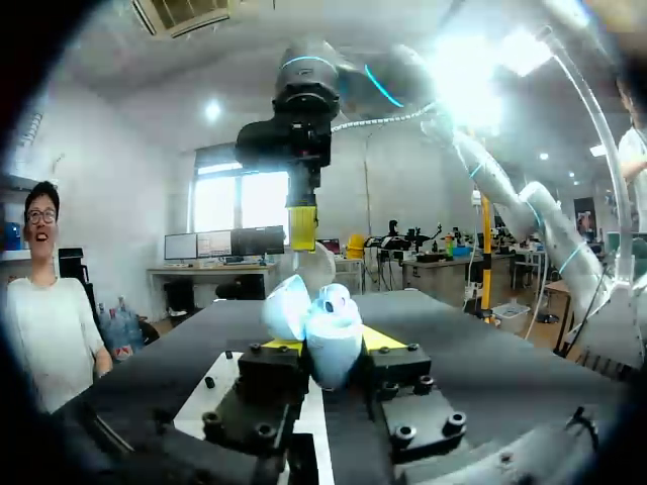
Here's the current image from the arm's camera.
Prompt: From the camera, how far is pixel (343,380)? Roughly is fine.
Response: 0.1 m

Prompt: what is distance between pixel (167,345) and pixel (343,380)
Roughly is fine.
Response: 0.4 m

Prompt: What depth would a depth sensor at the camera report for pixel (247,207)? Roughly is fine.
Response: 2.8 m

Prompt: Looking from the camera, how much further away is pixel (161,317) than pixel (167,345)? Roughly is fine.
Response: 1.8 m

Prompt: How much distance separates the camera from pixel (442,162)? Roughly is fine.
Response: 2.8 m

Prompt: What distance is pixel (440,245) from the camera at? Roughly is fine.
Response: 2.7 m

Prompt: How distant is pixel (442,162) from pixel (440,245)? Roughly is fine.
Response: 1.3 m

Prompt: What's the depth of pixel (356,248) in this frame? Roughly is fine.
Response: 2.3 m

